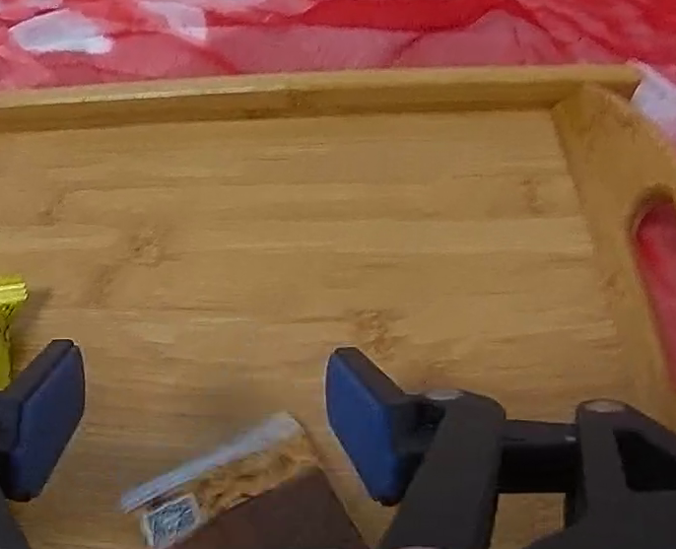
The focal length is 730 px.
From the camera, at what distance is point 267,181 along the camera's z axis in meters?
0.292

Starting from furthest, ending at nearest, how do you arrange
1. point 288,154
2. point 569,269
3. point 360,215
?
point 288,154
point 360,215
point 569,269

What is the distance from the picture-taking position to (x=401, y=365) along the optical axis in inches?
9.11

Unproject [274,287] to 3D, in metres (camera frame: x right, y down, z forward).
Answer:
(-0.022, 0.004, 0.255)

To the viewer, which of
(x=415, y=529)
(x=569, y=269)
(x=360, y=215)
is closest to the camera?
(x=415, y=529)

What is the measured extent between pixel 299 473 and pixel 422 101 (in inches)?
7.11

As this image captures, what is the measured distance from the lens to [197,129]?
316 mm

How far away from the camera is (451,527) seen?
0.069 meters

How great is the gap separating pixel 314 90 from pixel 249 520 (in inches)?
7.52

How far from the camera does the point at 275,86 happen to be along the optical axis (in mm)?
310

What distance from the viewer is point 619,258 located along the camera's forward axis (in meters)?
0.249

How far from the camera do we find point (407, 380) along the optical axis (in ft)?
0.745

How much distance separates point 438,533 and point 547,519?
12.5cm

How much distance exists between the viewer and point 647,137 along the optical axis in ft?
0.847

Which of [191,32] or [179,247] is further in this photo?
[191,32]

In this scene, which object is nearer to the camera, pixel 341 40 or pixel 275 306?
pixel 275 306

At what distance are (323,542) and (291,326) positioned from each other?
0.281 feet

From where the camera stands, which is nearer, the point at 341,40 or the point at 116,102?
the point at 116,102

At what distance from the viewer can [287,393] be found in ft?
0.743

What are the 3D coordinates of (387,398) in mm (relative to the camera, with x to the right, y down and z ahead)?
(7, 18, 105)

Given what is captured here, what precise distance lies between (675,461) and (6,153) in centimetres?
31.3

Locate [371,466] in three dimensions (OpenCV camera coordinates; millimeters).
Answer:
(5, 28, 106)
